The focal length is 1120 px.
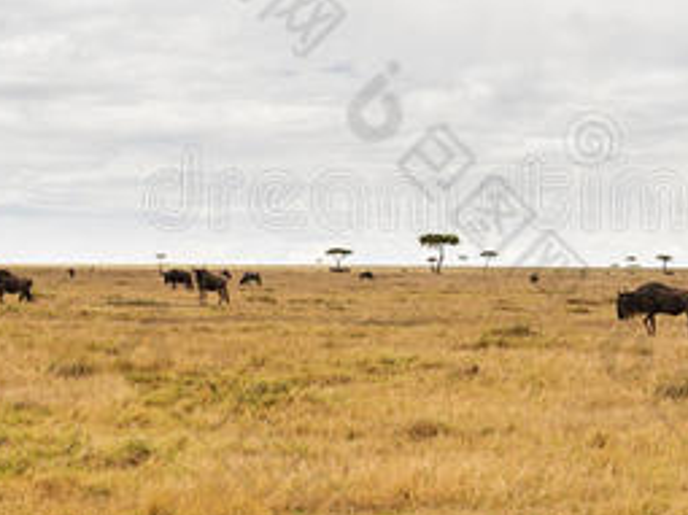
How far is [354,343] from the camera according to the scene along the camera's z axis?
32.9 meters

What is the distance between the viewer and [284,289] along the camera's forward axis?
259ft

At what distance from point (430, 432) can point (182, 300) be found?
4269cm

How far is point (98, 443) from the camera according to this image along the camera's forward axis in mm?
17654

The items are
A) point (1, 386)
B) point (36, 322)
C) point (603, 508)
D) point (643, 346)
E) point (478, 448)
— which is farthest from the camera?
point (36, 322)

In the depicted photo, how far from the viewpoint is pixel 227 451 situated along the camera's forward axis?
17.0 metres

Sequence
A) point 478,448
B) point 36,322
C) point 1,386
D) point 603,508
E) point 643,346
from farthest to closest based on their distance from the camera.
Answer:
point 36,322 > point 643,346 > point 1,386 > point 478,448 > point 603,508

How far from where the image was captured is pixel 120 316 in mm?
46475

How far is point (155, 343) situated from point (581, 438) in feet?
58.5

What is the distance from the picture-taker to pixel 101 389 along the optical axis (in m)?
23.4

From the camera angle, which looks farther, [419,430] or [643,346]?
[643,346]

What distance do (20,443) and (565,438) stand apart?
840cm

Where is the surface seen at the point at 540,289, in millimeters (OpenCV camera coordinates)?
(14076, 2333, 79248)

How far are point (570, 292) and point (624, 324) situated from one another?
3361cm

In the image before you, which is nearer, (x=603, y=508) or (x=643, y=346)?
(x=603, y=508)

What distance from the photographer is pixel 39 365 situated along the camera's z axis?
90.8 ft

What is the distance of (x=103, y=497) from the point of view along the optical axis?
14328 mm

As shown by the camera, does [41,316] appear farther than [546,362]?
Yes

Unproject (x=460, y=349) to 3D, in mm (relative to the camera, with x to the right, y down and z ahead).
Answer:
(3282, 2564, 31495)

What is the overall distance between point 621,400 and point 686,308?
768 inches

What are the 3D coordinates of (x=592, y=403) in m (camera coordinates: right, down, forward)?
(4.72, 2.77, 21.15)

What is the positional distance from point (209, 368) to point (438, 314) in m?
23.0

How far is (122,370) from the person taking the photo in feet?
88.7
